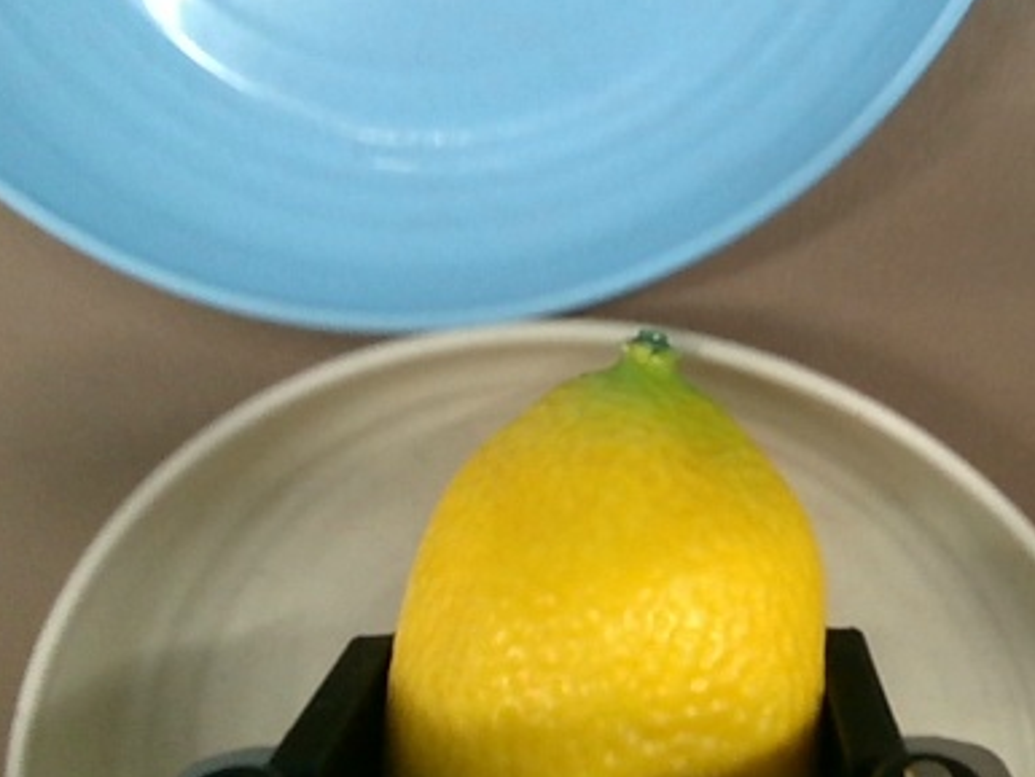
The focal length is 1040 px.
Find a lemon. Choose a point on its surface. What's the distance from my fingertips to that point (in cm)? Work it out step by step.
Where the fingertips would meet: pixel (607, 670), depth ≈ 16.4 cm
Lemon: pixel (606, 676), depth ≈ 12.0 cm
Ahead = object depth - fingertip depth = 12.0 - 16.4 = -4.4 cm
Right of the fingertips ≈ 0.3 cm
Down from the fingertips ≈ -1.5 cm
Total distance = √(ahead² + right² + down²) = √((-4.4)² + 0.3² + (-1.5)²) = 4.7 cm
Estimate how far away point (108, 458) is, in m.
0.194
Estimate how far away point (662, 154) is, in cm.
16.8
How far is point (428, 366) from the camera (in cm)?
16.9
